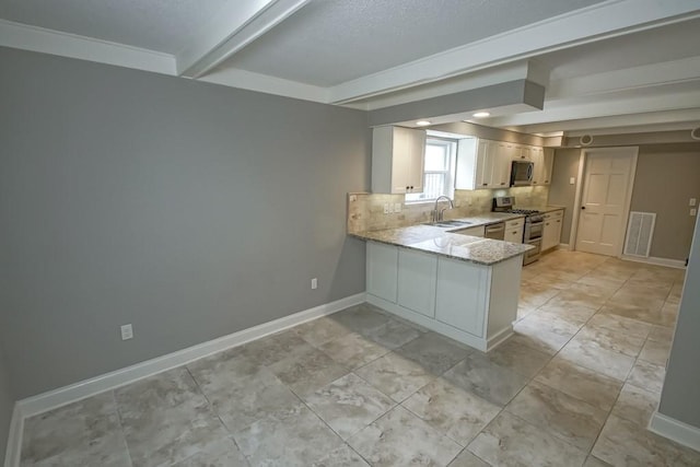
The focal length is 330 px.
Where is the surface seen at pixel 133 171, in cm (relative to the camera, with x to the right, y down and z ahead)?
(-164, -47, 251)

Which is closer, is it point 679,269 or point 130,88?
point 130,88

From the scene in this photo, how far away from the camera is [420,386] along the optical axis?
2660 millimetres

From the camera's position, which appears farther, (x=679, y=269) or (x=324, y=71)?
(x=679, y=269)

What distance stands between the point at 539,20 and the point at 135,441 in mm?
3557

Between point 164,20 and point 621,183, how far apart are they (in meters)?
7.97

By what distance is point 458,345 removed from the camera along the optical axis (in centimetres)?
330

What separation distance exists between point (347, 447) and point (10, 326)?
2.36m

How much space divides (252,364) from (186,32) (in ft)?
8.53

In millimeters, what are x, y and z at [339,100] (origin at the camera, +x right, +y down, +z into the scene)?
(-108, -1381, 3422)

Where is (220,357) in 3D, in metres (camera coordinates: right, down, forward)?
(-1.20, 1.14, 3.06)

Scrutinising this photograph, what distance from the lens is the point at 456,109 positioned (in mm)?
3062

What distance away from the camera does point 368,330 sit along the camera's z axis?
3.59 metres

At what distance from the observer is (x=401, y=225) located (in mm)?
4617

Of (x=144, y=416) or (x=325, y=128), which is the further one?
(x=325, y=128)

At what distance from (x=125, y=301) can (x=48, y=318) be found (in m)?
0.45

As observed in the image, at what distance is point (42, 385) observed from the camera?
234 cm

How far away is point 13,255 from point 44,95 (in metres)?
1.06

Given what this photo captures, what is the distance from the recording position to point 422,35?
6.99ft

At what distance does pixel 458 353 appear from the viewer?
10.3 feet

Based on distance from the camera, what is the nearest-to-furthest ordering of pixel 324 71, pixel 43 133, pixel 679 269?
pixel 43 133 → pixel 324 71 → pixel 679 269

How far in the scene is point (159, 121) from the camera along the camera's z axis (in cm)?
257

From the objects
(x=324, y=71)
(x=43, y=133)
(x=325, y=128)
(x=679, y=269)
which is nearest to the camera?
(x=43, y=133)
